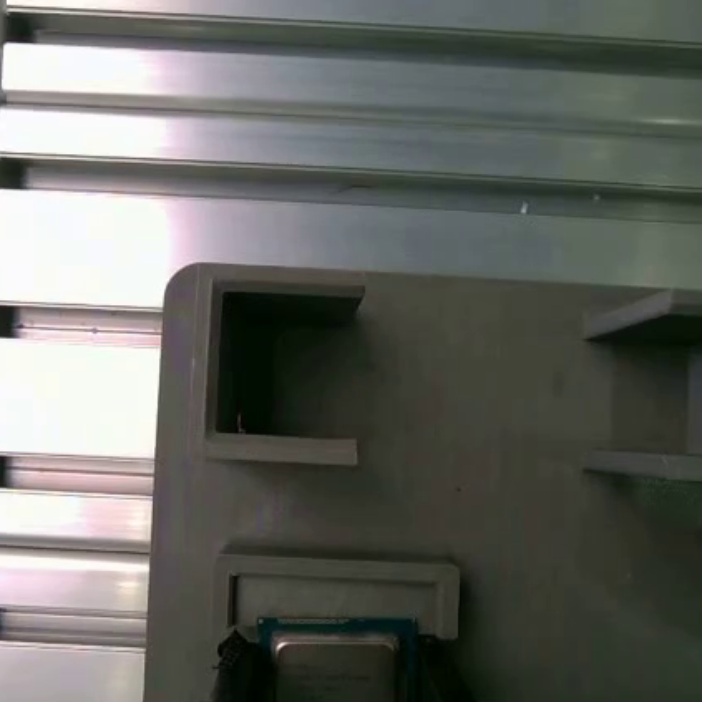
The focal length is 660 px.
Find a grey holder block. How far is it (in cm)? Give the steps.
Position in the image: (256, 585)
Edges: (214, 591), (458, 599)
Span in pixels = √((458 − 214)² + (599 − 591)²) = 244 px
Physical span ≈ 5.8 cm
Distance from the camera = focal length × physical span / span in pixels = 660 × 5.8 / 244 = 15.7 cm
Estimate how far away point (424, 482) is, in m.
0.166
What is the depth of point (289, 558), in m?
0.157
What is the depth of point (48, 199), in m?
0.175
